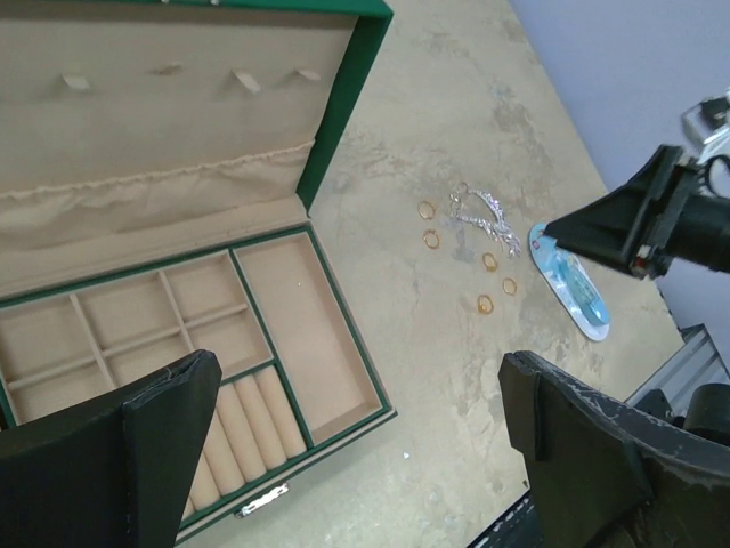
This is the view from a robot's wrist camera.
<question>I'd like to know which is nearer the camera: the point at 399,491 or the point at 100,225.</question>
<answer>The point at 100,225.</answer>
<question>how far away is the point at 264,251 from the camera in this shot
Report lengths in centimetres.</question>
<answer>37.1 cm.</answer>
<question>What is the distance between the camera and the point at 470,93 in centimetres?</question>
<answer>65.2 cm.</answer>
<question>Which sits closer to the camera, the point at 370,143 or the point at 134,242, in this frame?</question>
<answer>The point at 134,242.</answer>
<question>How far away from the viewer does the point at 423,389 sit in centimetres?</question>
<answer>45.9 cm.</answer>
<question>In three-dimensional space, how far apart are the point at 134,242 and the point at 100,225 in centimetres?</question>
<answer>2.4 cm.</answer>
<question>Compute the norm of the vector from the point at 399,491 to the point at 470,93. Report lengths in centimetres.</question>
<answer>50.3 cm.</answer>
